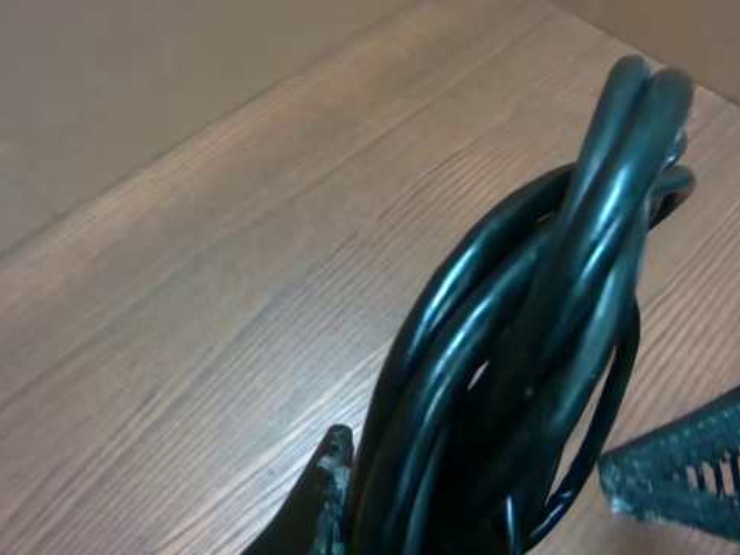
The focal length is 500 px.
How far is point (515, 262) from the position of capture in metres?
0.08

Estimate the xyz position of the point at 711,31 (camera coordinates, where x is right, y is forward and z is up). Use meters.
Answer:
(0.438, 0.617, 0.316)

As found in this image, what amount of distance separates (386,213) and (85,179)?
35.3cm

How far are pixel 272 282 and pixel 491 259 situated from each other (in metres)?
0.48

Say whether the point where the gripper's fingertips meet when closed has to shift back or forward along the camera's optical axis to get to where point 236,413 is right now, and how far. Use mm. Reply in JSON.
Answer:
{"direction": "forward", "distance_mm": 387}

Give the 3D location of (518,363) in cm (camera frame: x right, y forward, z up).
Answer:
(2.3, 7.5, -1.3)

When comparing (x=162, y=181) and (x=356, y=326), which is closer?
(x=356, y=326)

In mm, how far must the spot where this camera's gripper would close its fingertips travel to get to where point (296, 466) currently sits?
393

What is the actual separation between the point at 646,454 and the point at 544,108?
597mm

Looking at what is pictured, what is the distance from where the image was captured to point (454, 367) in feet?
0.25

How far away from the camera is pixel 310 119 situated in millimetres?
659

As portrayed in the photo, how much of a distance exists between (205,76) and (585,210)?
25.05 inches

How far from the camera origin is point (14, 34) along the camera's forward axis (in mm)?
459

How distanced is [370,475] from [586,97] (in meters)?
0.71

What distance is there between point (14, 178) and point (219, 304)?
0.830 feet

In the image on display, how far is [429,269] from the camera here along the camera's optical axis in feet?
1.80

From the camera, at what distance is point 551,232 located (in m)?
0.08

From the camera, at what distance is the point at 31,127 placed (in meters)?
0.52

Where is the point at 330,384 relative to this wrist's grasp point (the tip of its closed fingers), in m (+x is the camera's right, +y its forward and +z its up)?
(-0.041, 0.396, -0.070)

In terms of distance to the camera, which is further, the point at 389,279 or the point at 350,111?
the point at 350,111

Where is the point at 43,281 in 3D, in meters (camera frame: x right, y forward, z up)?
(-0.356, 0.560, -0.004)

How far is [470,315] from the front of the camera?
3.03 inches

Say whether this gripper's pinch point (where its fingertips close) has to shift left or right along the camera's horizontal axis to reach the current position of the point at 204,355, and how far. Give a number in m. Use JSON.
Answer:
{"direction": "left", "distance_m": 0.169}

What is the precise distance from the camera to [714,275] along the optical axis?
1.736 ft

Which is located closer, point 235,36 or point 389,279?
point 389,279

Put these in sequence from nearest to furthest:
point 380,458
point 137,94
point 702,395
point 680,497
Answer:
point 380,458 < point 680,497 < point 702,395 < point 137,94

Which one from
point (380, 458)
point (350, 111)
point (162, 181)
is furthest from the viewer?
point (350, 111)
